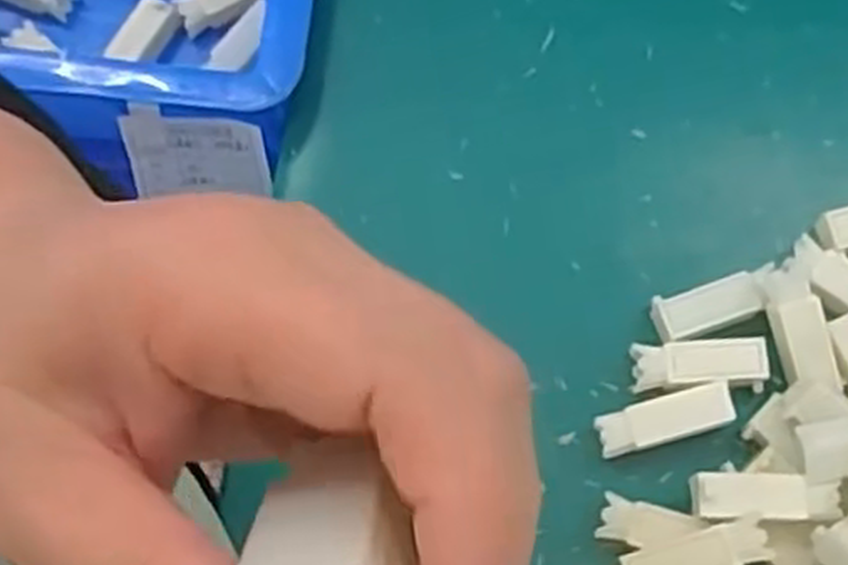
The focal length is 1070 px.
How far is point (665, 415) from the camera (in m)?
0.484
